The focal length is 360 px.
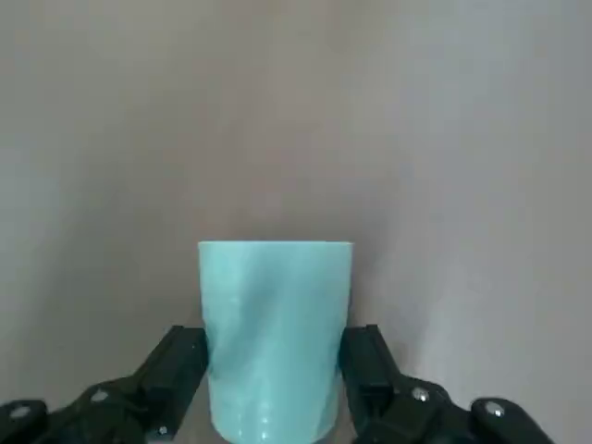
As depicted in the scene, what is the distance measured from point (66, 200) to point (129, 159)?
0.159ft

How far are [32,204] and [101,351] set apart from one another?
4.26 inches

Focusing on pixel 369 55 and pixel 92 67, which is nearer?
pixel 369 55

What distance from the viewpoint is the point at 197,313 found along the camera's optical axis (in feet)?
0.679

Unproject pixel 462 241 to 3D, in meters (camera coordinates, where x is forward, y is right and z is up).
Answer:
(0.199, 0.091, -0.009)

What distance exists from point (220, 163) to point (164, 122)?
0.050 meters

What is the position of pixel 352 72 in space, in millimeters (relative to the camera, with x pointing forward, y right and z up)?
(228, 35, 98)

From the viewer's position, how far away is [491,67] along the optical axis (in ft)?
0.715

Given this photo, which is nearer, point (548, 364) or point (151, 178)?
point (548, 364)

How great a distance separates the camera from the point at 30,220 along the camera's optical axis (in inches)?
9.08

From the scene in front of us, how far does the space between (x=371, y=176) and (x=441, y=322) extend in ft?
0.297

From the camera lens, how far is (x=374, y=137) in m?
0.217

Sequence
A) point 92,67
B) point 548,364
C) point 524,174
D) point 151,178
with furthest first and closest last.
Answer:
point 92,67
point 151,178
point 524,174
point 548,364

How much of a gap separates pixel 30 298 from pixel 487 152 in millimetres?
290

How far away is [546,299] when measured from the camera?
7.39 inches

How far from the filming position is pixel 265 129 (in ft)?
0.743

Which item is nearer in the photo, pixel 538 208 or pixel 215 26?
pixel 538 208

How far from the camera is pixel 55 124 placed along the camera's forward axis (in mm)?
244

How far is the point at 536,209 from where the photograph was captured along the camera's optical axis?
19.8 cm

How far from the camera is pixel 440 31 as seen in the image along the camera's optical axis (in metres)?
0.227

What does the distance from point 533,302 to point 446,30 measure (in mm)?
172

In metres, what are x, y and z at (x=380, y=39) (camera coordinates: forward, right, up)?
(0.231, 0.053, 0.121)

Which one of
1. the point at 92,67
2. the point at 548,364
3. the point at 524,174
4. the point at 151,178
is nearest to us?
the point at 548,364
